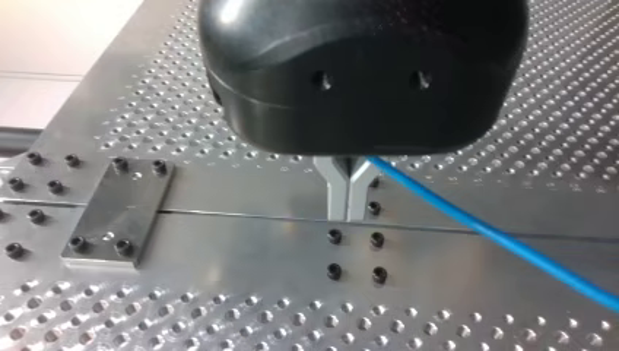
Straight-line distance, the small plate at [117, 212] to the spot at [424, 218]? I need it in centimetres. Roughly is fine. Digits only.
22
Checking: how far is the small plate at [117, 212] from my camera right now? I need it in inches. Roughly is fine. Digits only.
13
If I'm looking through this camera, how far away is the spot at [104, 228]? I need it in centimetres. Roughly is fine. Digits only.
31
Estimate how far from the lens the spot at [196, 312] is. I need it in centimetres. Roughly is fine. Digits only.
27
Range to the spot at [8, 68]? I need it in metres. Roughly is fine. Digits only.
1.59
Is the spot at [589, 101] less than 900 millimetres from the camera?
Yes
